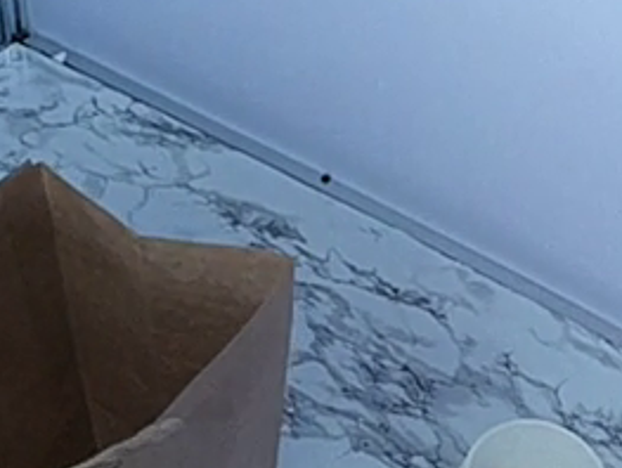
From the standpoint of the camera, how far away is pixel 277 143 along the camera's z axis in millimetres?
833

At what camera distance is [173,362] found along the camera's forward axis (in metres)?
0.341

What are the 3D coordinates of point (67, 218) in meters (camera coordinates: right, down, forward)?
(-0.098, -0.006, 0.319)

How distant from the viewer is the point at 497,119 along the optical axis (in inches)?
26.78

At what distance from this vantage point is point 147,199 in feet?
2.441

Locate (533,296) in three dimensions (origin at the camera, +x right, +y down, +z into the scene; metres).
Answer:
(0.204, 0.058, 0.728)

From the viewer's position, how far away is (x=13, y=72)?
851mm

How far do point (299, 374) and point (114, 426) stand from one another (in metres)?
0.247

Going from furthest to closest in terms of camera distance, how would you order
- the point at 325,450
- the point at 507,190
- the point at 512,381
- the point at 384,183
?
the point at 384,183
the point at 507,190
the point at 512,381
the point at 325,450

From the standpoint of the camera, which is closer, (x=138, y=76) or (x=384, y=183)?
(x=384, y=183)

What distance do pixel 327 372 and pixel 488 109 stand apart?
0.256 m

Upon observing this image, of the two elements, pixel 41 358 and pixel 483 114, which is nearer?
pixel 41 358

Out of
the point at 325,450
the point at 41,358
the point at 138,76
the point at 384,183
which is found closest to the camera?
the point at 41,358

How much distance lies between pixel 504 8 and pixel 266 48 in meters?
0.249

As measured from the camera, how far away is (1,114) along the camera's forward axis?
0.801m

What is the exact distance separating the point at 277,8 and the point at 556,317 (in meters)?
0.378

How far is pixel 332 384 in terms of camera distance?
0.633 metres

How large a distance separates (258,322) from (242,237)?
0.462m

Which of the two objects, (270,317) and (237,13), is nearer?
(270,317)

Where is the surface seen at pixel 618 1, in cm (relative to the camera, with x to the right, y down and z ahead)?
(23.2, -16.6, 56.1)

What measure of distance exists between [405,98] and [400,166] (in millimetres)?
74

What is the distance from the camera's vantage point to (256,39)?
0.766 m

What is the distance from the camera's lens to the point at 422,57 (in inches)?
26.93
